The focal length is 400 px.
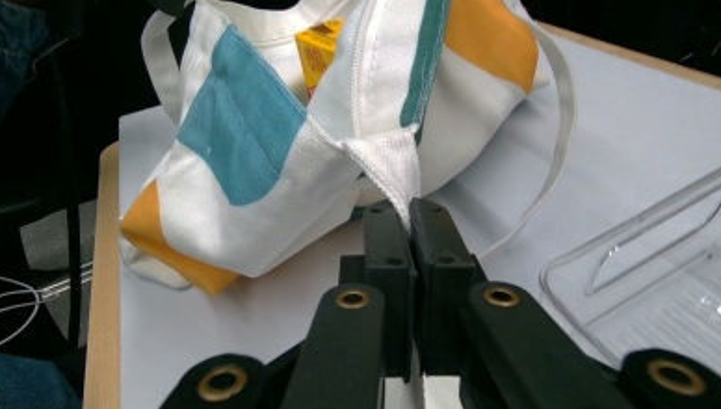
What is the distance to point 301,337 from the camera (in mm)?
224

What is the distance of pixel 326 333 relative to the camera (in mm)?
62

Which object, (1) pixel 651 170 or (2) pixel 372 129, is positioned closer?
(2) pixel 372 129

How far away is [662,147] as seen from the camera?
0.302m

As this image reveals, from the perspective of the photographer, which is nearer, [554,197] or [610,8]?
[554,197]

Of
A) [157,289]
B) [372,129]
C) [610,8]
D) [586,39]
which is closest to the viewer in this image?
[372,129]

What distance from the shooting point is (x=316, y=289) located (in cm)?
24.9

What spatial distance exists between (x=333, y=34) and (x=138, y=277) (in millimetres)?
211

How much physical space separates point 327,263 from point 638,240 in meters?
0.193

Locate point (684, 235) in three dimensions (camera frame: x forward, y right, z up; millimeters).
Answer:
(240, 198, -19)

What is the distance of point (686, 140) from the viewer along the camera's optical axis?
30.4 centimetres

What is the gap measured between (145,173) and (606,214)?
0.375 meters

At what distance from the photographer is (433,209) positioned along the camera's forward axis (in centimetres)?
10.1

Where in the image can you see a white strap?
(563, 121)

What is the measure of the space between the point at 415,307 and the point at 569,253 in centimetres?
18.7

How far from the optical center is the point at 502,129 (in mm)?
348

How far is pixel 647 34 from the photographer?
1320mm

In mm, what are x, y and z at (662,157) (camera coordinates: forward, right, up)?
(294, 225, 35)
